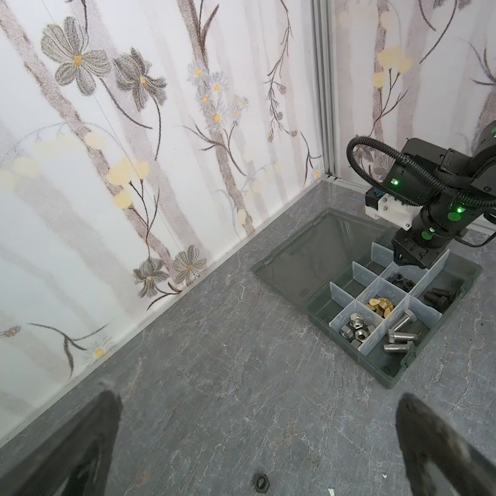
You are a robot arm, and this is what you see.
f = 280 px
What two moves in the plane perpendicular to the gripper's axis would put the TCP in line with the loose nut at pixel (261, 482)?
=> It's 0.009 m to the right and 0.401 m down in the gripper's frame.
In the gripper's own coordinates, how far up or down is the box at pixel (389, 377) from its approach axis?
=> The up/down move of the end effector in its own frame that lines it up with the box at pixel (389, 377) is 0.292 m down.
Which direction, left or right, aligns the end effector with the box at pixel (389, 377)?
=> It's right for the box at pixel (389, 377).
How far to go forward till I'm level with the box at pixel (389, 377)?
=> Still 0.245 m.
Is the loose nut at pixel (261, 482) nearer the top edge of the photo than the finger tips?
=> No.
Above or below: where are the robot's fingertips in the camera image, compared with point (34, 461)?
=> In the camera image, the robot's fingertips are above point (34, 461).
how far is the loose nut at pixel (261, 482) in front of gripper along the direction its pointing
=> About 0.159 m.
